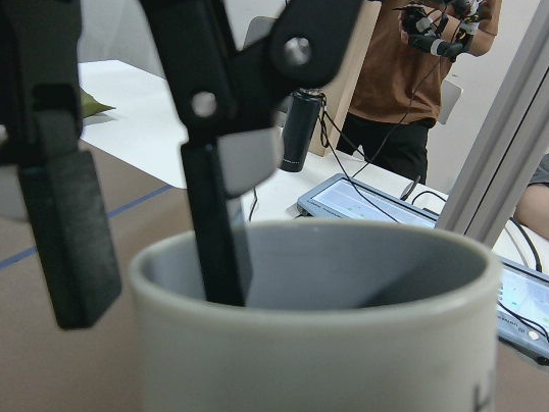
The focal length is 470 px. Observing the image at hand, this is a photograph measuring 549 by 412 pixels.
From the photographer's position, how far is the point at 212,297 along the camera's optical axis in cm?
13.8

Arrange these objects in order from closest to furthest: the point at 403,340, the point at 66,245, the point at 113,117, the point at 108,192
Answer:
the point at 403,340 → the point at 66,245 → the point at 108,192 → the point at 113,117

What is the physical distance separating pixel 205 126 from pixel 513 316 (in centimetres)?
78.8

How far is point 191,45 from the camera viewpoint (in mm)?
103

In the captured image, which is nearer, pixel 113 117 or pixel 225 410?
pixel 225 410

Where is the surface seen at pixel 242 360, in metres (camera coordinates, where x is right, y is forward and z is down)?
(-0.007, 0.098, 0.032)

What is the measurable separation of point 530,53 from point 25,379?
20.38 inches

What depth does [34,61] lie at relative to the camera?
110 millimetres

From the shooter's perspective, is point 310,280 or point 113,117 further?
point 113,117

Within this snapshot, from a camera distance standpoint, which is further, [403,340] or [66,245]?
[66,245]

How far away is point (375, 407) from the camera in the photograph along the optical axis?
9.8 cm

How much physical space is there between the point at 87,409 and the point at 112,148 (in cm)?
71.3

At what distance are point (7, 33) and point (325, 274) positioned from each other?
121 mm

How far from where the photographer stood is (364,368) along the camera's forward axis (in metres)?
0.10

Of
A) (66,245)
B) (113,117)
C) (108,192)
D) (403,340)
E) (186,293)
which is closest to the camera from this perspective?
(403,340)

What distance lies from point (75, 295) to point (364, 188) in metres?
0.96

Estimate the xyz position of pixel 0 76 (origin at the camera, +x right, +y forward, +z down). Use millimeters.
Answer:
(-63, 106, -30)

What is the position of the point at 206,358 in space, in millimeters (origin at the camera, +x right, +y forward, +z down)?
(-15, 101, 33)

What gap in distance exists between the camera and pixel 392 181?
3.910ft

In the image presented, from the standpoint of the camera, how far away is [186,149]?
0.11m

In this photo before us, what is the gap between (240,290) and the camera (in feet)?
0.44

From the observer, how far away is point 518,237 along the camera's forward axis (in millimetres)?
1085

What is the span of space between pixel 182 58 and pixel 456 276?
10.1 centimetres
